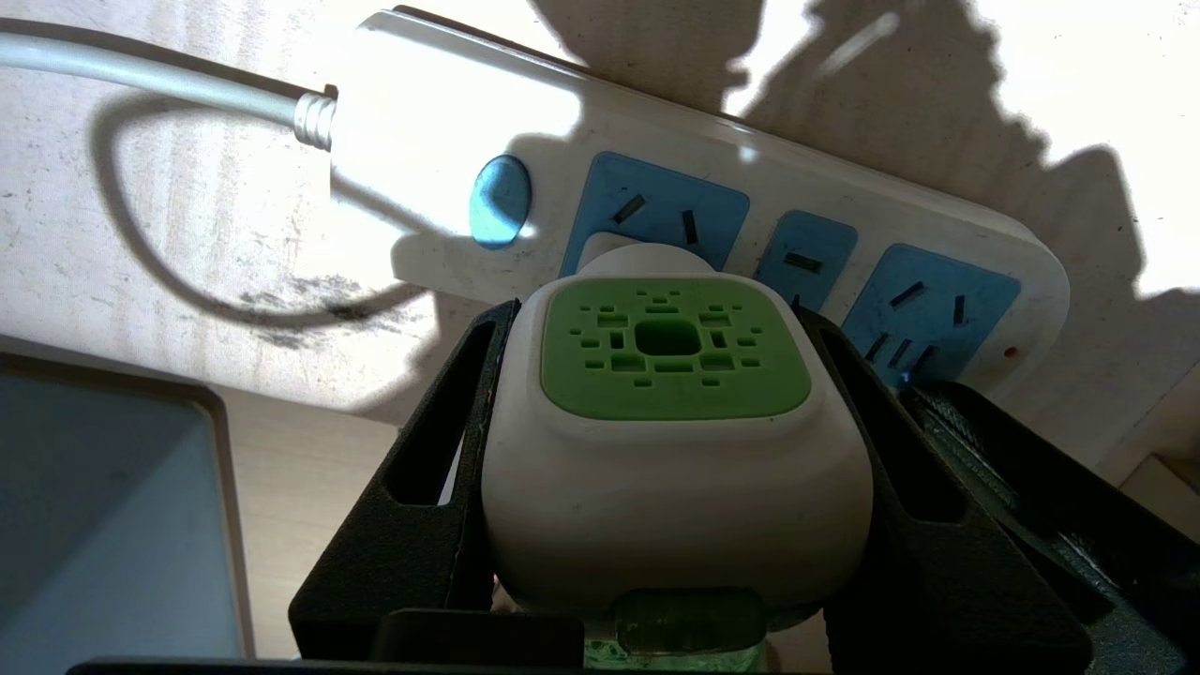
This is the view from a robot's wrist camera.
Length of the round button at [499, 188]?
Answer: 0.021 m.
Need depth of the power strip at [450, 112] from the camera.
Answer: 0.125 m.
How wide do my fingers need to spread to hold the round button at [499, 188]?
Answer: 0.013 m.
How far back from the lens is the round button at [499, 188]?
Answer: 0.132 m.
